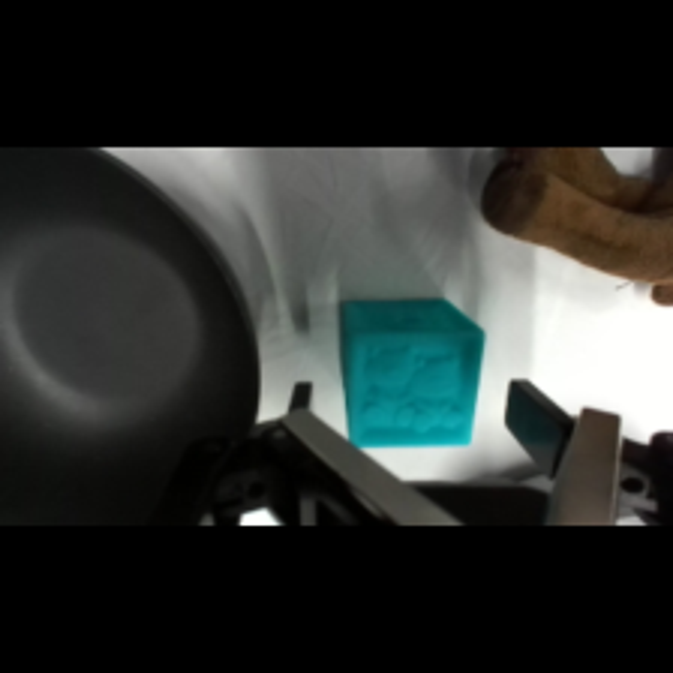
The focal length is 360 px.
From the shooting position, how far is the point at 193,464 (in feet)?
0.314

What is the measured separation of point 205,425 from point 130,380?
0.169ft

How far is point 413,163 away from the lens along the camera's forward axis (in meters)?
0.168

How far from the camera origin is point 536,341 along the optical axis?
199mm

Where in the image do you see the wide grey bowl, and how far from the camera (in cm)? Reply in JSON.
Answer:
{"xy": [106, 316], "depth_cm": 18.6}

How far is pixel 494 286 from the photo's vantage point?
7.42 inches

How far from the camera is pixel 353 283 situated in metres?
0.185

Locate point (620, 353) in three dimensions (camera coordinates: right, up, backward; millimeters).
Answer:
(158, -7, -203)

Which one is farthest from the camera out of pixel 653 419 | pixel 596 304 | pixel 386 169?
pixel 653 419

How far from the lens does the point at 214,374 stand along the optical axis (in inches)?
7.48

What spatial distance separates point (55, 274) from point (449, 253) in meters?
0.195

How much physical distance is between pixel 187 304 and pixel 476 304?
0.490 ft

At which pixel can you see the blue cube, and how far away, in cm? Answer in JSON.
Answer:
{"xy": [410, 371], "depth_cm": 15.1}

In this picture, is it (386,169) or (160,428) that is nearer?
(386,169)

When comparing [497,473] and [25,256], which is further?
[497,473]

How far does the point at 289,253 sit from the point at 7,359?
0.156 m

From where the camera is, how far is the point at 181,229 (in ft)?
0.553

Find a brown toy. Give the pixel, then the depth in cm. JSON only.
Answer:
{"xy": [578, 202], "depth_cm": 14.5}

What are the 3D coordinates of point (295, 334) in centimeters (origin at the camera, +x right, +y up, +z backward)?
(-2.2, 0.3, -19.3)

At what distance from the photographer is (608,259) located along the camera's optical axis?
0.493ft
